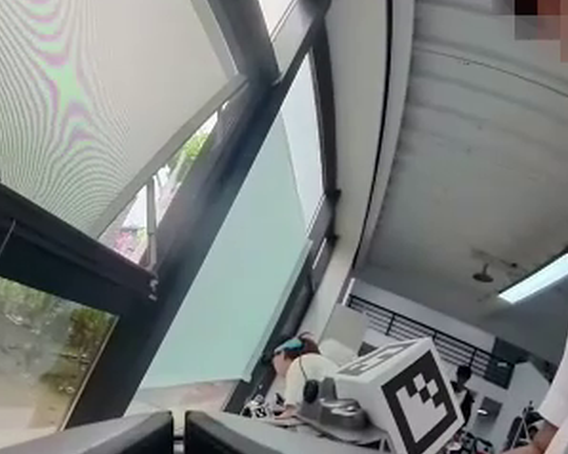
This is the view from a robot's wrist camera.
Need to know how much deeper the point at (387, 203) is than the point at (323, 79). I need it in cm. Roughly 146.7 cm.
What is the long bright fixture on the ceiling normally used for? Lighting the room
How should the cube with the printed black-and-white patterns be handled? Hold it gently, without covering or scratching the patterns
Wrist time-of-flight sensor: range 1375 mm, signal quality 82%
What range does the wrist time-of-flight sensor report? 1375 mm
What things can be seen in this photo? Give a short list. Windows, blinds, a ceiling light, people, a white cube with black-and-white markers, a railing
